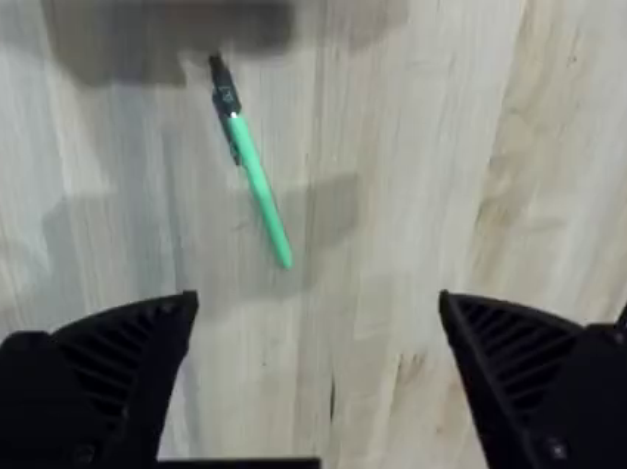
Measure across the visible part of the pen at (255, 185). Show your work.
Actual span ≈ 14.2 cm
Edge pixels: (210, 56), (284, 267)
Span in pixels = √((284 - 210)² + (267 - 56)²) = 224 px
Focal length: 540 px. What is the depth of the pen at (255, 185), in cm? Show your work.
Distance from the camera = focal length · actual span / span in pixels = 540 · 14.2 / 224 = 34.2 cm
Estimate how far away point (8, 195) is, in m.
0.30
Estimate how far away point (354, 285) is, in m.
0.41
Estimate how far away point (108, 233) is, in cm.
33.0
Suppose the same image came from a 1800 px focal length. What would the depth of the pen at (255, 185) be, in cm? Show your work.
Distance from the camera = focal length · actual span / span in pixels = 1800 · 14.2 / 224 = 114.1 cm
